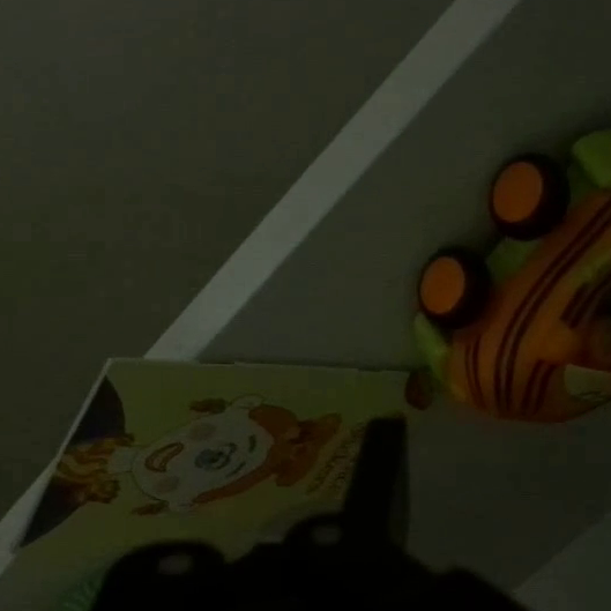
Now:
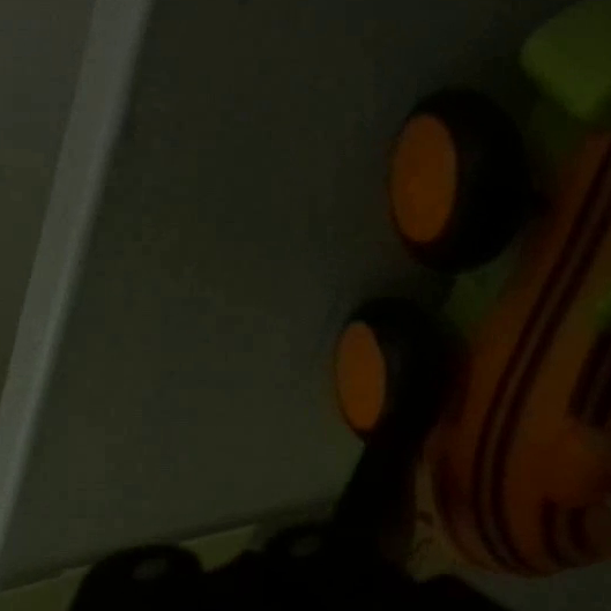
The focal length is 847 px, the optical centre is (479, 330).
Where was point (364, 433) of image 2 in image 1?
[435, 317]
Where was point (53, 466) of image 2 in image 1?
[267, 294]
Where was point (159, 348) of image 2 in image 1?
[350, 243]
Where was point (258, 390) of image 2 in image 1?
[374, 282]
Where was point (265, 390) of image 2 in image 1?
[377, 283]
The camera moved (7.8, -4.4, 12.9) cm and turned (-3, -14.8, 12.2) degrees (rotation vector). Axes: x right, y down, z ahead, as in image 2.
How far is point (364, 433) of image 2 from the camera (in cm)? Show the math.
Same point in image 1: (435, 317)
Lens distortion: small
Without the rotation = (435, 317) rotated by (3, 14.8, -12.2) degrees = (648, 258)
Parallax in x = 648 - 364 = 284 px
Pixels from centre = 648 - 479 = 169 px
Depth = (focal length * move right - pixels from centre * move ahead) / parallax = (847 * 7.8 - 169 * 12.9) / 284 = (6606.6 - 2180.1) / 284 = 4426.5 / 284 = 15.6 cm
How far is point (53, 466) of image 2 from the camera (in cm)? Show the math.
Same point in image 1: (267, 294)
Lens distortion: small
Without the rotation = (267, 294) rotated by (3, 14.8, -12.2) degrees = (481, 273)
Parallax in x = 481 - 53 = 428 px
Pixels from centre = 481 - 479 = 2 px
Depth = (focal length * move right - pixels from centre * move ahead) / parallax = (847 * 7.8 - 2 * 12.9) / 428 = (6606.6 - 25.8) / 428 = 6580.8 / 428 = 15.4 cm
